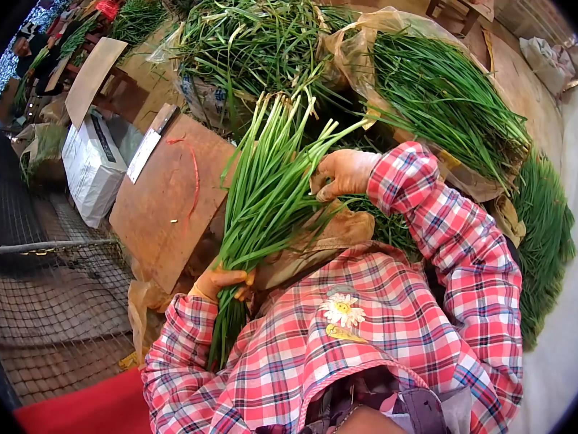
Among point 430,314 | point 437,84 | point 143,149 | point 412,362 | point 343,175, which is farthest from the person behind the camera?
point 143,149

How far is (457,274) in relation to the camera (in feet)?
0.662

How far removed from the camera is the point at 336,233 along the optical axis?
0.415 m

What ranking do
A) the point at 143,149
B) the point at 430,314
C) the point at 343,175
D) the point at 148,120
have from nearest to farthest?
the point at 430,314 < the point at 343,175 < the point at 143,149 < the point at 148,120

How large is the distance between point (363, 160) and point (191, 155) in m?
0.438

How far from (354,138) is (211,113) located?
44.4cm

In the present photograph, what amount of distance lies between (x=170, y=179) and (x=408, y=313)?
1.958 feet

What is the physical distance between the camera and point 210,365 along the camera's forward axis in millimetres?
290

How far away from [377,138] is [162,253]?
724 mm

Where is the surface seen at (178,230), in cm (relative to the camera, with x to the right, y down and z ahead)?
(-29.0, 3.5, 53.1)

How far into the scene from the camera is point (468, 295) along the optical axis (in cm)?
17.5

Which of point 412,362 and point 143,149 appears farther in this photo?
point 143,149

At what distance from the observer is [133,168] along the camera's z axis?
1.827 feet

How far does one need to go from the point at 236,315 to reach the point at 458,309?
12.86 inches

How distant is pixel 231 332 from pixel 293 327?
159 millimetres

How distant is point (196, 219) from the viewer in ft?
1.702

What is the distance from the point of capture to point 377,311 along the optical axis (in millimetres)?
238

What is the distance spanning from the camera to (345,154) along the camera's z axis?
0.278m

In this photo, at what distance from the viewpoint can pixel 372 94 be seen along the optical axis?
454 mm

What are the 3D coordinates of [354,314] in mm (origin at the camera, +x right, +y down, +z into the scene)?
(75, 111, 228)

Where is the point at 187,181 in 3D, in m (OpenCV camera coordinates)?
(-0.261, -0.092, 0.521)

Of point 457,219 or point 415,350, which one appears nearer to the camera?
point 415,350

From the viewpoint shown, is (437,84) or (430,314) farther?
(437,84)
